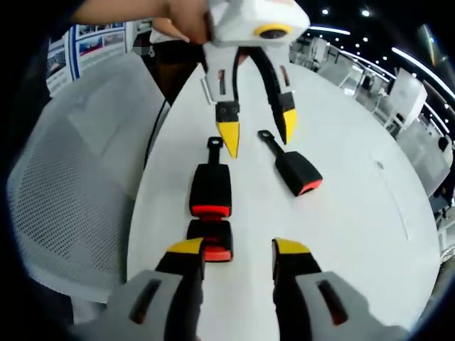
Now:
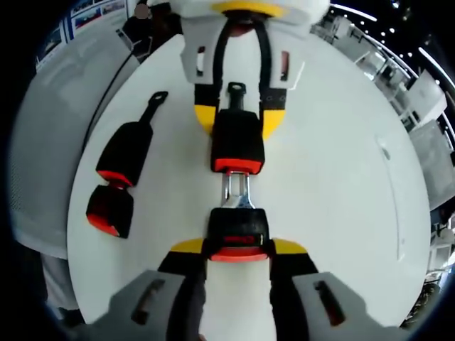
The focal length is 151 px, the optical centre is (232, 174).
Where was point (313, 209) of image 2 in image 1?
[343, 212]
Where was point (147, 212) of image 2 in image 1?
[243, 236]
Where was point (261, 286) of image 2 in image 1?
[329, 267]
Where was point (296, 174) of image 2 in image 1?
[328, 192]
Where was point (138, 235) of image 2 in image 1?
[238, 256]
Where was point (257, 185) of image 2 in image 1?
[310, 203]
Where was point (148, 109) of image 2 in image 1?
[211, 151]
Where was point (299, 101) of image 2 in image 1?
[315, 140]
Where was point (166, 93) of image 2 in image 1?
[221, 138]
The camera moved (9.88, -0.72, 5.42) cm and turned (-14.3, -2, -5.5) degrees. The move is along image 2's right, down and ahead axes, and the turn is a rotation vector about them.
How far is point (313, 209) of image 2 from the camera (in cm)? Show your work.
In image 1: (343, 212)
Lens distortion: too large to triangulate
Depth by eye: about 14.9 cm
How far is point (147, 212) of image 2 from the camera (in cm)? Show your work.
In image 1: (243, 236)
Lens distortion: too large to triangulate
Depth by eye: about 13.0 cm
